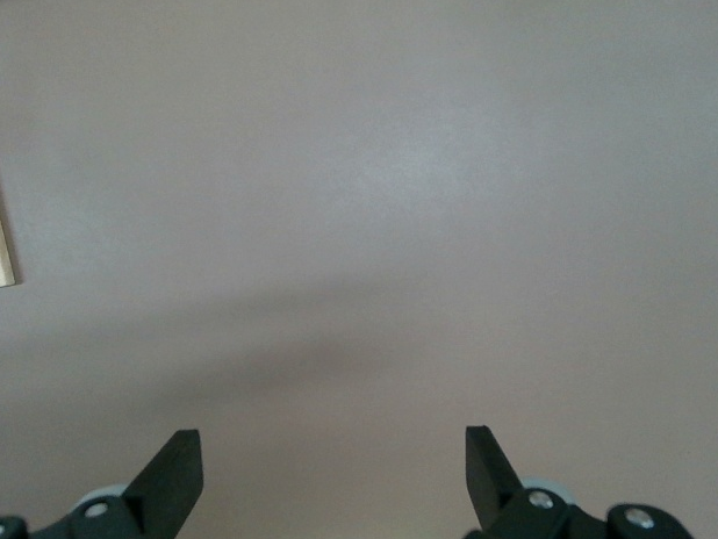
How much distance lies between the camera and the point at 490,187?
23.87 inches

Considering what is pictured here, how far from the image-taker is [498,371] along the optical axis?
2.084ft

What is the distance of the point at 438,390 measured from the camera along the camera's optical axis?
0.639 m

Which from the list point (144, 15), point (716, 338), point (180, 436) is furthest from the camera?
point (716, 338)

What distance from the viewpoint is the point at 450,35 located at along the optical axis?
58.5 cm

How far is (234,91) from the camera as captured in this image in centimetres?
59.6

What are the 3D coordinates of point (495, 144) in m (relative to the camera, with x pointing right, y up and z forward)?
(0.184, 0.168, 0.600)

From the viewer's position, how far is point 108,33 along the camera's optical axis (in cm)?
58.9

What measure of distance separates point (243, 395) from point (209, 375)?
2.18 inches

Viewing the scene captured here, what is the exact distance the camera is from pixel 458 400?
641 millimetres

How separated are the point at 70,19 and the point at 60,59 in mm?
53

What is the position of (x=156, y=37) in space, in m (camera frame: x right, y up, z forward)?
(-0.266, 0.305, 0.589)

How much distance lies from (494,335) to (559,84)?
350 mm

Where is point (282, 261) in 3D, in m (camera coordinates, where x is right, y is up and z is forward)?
(-0.104, 0.010, 0.621)

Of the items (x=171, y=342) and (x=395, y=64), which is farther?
(x=171, y=342)

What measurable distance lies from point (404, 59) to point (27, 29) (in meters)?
0.495

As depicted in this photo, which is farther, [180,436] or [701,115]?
[701,115]

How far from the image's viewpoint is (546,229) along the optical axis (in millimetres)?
612

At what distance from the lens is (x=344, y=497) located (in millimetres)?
658

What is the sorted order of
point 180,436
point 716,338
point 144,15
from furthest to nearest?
1. point 716,338
2. point 144,15
3. point 180,436

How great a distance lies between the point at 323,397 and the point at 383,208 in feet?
0.920

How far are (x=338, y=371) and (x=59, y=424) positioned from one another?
0.411 m

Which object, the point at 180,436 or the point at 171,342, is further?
the point at 171,342
